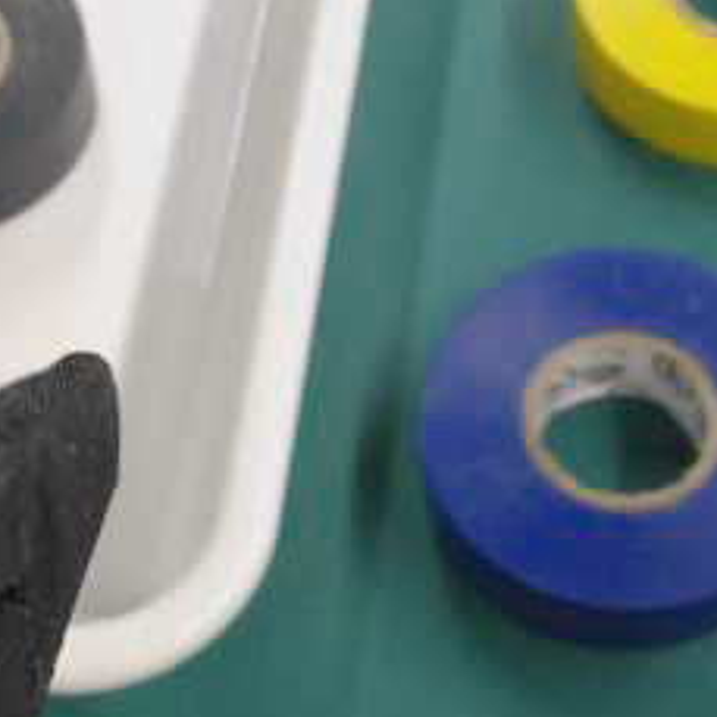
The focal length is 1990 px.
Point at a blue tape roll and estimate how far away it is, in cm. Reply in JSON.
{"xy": [612, 571], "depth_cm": 34.6}
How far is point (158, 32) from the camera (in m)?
0.428
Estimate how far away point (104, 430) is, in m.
0.166
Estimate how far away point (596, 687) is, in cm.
35.4
